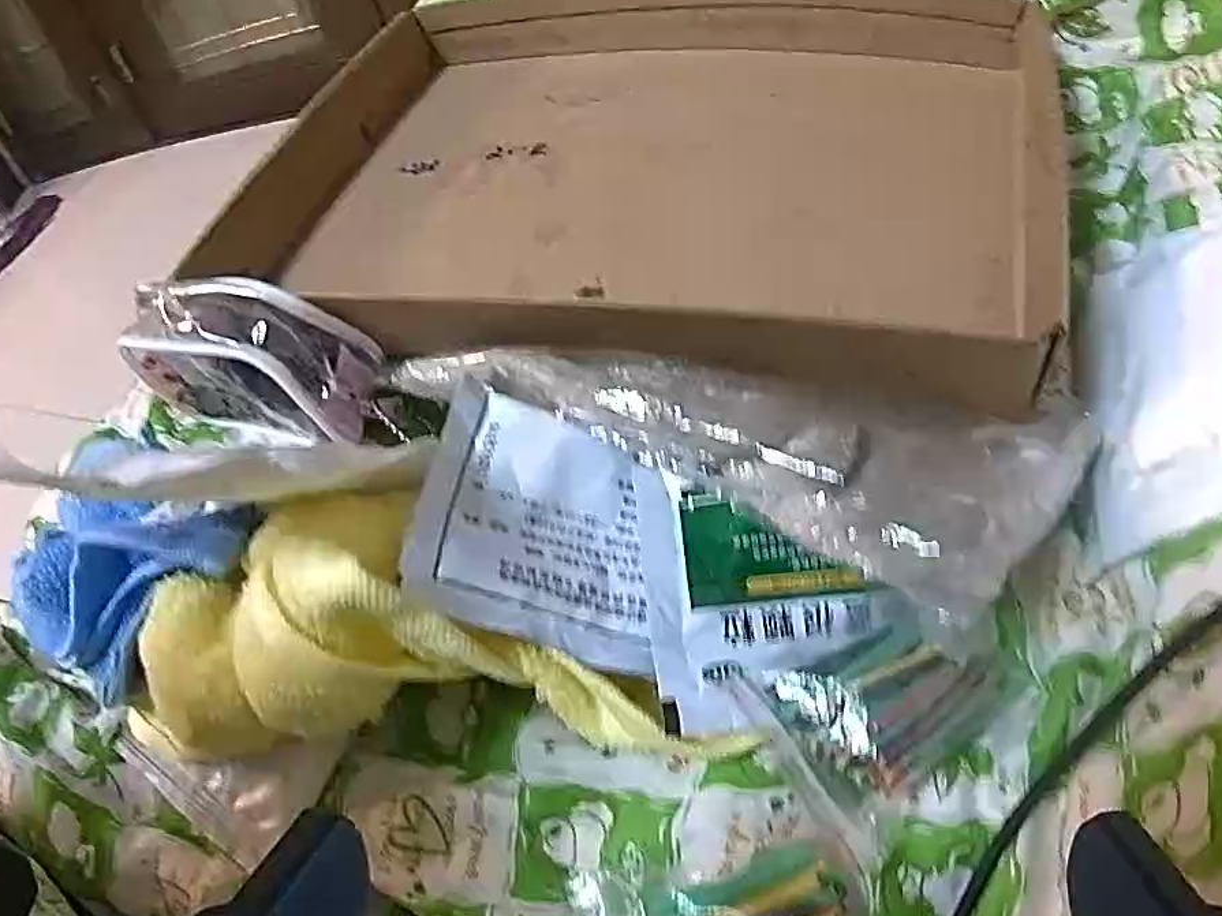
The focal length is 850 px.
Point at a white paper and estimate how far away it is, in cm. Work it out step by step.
Location: (524, 533)
Opposite edges: (424, 486), (642, 562)
Size in pixels = sqrt((642 - 424)^2 + (562 - 486)^2) = 231 px
Real size: about 5.7 cm
Distance from the camera = focal length * real size / size in pixels = 850 * 5.7 / 231 = 21.0 cm
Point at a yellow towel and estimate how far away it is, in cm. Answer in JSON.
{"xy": [305, 650], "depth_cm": 16.9}
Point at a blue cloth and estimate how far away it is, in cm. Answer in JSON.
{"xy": [85, 576], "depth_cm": 19.7}
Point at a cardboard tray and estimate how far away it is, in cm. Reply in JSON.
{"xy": [798, 175], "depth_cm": 27.2}
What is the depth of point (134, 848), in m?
0.194
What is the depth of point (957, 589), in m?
0.173
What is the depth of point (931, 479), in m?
0.187
